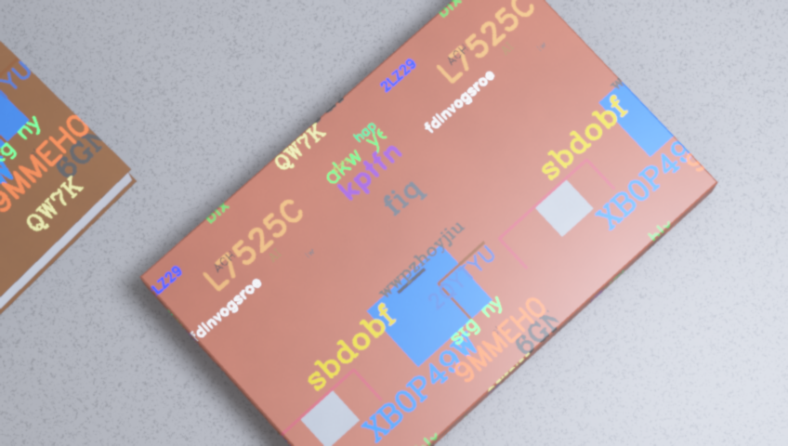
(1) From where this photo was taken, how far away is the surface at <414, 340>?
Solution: About 1.23 metres.
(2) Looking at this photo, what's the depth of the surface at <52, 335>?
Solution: About 1.26 metres.
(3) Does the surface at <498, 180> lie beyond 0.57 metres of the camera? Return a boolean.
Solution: True
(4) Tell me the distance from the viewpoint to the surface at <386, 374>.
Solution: About 1.23 metres.
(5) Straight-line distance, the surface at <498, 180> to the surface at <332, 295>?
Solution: About 0.10 metres.
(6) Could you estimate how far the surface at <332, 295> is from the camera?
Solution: About 1.24 metres.
